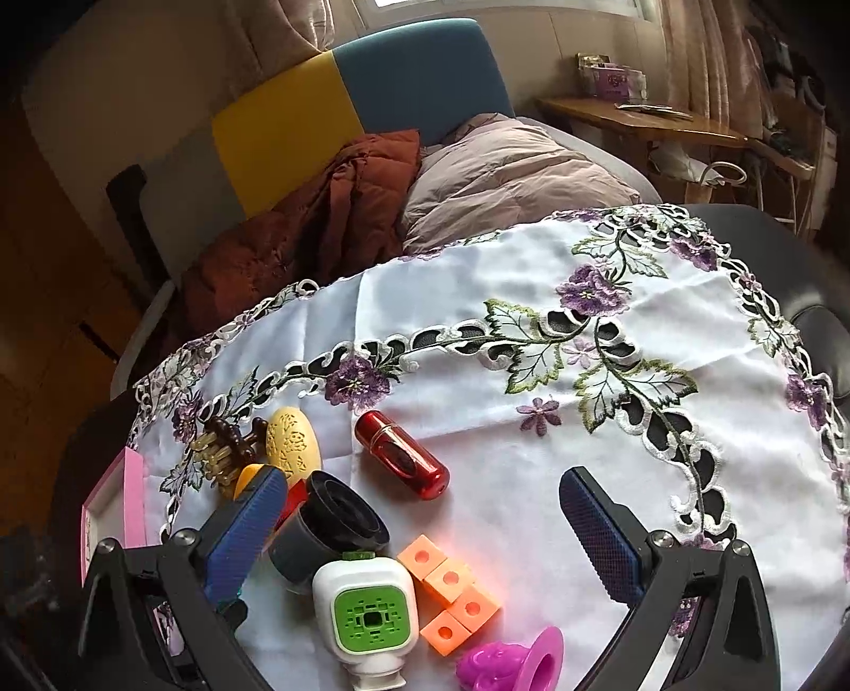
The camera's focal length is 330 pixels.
Operator: If a visual-servo error is the cubes's pixel position minus the yellow carved egg at x=292, y=439's, does the x part of that error point left or right?
Robot: Right
Operator: If this were one lens of a stereo pair, which would show the smaller disparity between left and right images: the yellow carved egg at x=292, y=439 or the jar?
Robot: The yellow carved egg
Operator: If this image loads line by line from the bottom up, which of the yellow carved egg at x=292, y=439 or the cubes appears on screen first?
Robot: The cubes
